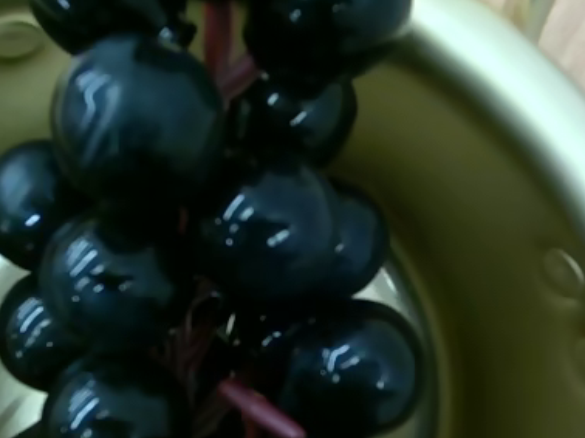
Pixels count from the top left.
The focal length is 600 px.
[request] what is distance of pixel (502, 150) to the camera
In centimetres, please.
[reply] 9.6 centimetres.
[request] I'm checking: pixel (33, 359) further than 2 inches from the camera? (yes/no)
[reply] Yes.
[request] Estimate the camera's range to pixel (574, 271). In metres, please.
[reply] 0.095 metres.
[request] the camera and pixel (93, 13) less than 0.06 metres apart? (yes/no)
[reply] No.
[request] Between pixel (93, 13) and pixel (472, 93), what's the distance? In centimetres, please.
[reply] 5.5 centimetres.
